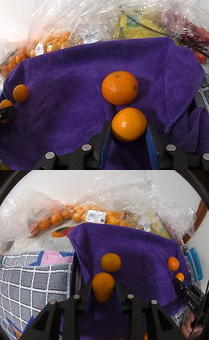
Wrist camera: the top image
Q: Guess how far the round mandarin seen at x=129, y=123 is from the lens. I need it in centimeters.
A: 9.7 centimeters
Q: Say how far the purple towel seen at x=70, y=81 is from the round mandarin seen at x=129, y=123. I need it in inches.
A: 5.3 inches
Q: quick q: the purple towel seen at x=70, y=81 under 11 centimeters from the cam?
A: no
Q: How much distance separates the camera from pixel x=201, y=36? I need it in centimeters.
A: 16.3 centimeters
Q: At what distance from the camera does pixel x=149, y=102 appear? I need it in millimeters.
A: 136 millimeters
